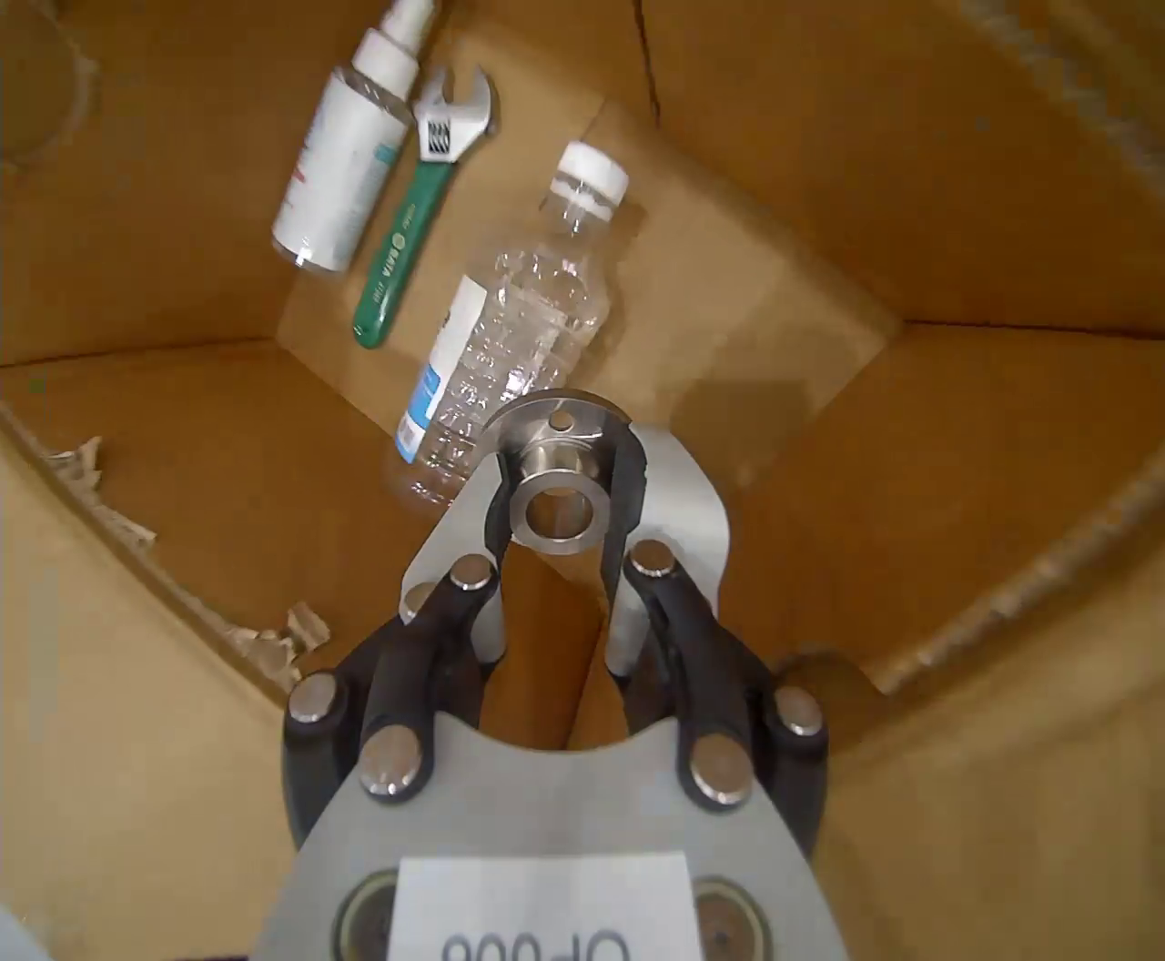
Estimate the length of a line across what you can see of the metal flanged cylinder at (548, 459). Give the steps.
True size ~ 4.6 cm
Opposite edges: (530, 547), (563, 390)
Size in pixels = sqrt((563 - 530)**2 + (547 - 390)**2) = 160 px
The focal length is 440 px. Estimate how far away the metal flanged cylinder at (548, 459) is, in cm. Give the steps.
Depth = focal length * true size / size in pixels = 440 * 4.6 / 160 = 12.6 cm
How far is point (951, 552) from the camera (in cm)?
9.2
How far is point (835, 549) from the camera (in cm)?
12.9
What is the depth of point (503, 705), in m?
0.19
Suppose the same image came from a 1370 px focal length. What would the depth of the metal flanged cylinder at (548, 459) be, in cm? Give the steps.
Depth = focal length * true size / size in pixels = 1370 * 4.6 / 160 = 39.4 cm
